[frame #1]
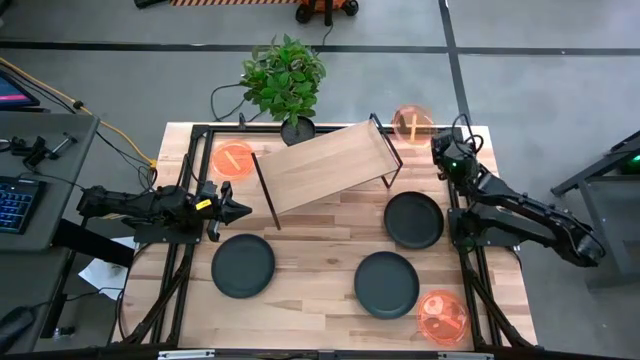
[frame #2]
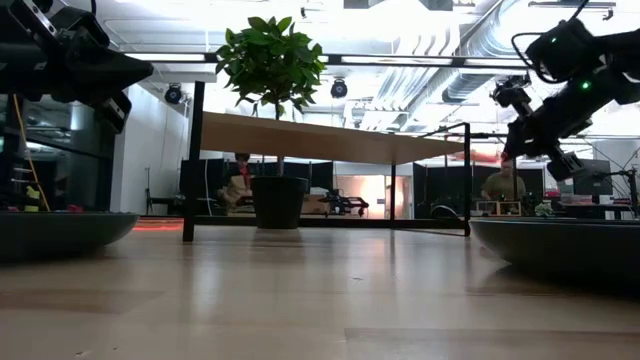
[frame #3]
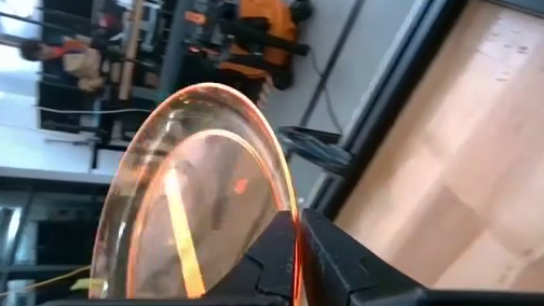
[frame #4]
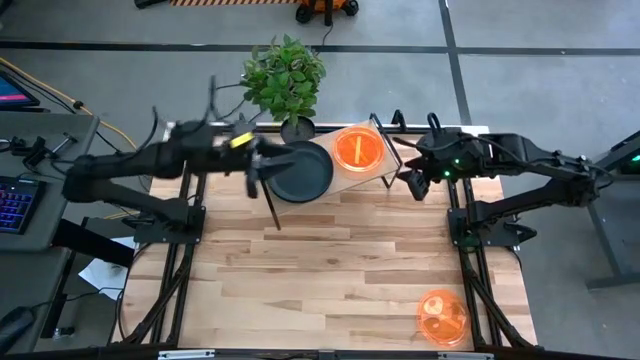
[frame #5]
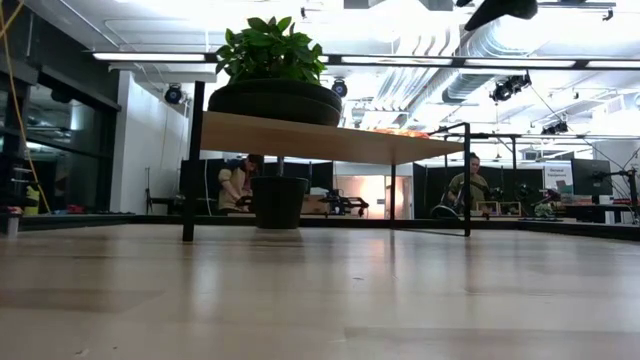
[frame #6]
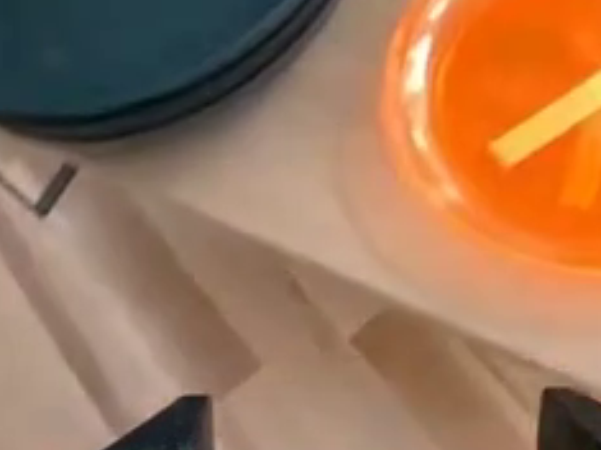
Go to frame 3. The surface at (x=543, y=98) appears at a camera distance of 180 millimetres.
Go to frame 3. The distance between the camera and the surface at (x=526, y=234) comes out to 178 millimetres.
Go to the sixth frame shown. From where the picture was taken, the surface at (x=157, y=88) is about 294 millimetres away.
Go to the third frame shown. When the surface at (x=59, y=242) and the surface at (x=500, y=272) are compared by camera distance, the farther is the surface at (x=59, y=242).
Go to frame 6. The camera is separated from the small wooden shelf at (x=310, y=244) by 304 millimetres.
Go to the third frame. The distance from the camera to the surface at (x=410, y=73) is 245 millimetres.
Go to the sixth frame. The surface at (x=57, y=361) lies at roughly 477 millimetres from the camera.
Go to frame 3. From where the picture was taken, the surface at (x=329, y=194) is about 296 millimetres away.
